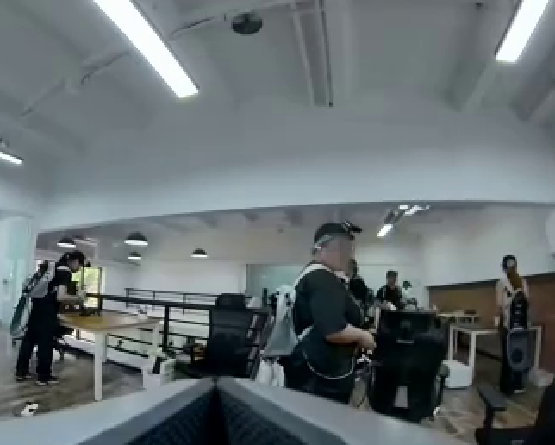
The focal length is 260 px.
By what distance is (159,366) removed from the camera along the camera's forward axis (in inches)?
95.51

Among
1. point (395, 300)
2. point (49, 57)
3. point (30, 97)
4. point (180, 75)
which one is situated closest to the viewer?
point (180, 75)

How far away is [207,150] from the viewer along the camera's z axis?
341.5cm

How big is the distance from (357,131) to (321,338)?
8.617 feet

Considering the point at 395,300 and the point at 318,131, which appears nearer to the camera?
the point at 318,131

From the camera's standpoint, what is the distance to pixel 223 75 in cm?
295.8

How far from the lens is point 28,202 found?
3581mm

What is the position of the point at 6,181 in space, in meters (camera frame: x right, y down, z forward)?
(-4.864, -0.911, 3.170)

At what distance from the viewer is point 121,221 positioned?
3.463 m

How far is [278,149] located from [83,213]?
10.969 ft

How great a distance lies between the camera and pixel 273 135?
3283 mm

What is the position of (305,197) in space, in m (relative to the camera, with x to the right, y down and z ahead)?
(0.325, -0.284, 2.994)

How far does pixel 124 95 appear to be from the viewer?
121.52 inches

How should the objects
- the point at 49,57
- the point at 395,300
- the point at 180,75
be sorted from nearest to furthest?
the point at 180,75
the point at 49,57
the point at 395,300

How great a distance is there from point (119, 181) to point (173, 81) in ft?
7.854

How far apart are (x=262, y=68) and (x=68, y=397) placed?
13.799 ft

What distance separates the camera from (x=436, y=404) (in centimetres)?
153.3

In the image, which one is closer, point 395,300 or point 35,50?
point 35,50

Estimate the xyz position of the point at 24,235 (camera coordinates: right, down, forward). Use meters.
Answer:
(-4.855, 0.135, 3.585)

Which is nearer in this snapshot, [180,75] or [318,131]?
[180,75]

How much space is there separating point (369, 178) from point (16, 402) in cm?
430.9

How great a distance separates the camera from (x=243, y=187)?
124.72 inches

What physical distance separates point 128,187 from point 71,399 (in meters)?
2.985
